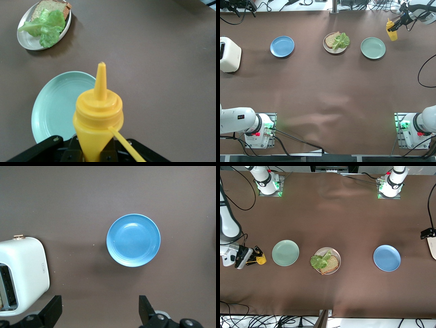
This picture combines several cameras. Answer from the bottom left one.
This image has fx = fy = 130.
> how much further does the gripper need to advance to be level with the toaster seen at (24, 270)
To be level with the toaster seen at (24, 270), the gripper must still advance 21.8 centimetres.
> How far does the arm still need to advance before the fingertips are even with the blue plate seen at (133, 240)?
Moving straight along its axis, the tool tip reaches the level of the blue plate seen at (133, 240) after 34.3 centimetres.
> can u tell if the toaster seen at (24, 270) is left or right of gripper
To center on the toaster seen at (24, 270), the arm must translate left.
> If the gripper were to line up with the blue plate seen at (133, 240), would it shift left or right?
Aligning the TCP with the blue plate seen at (133, 240) requires a shift to the right.
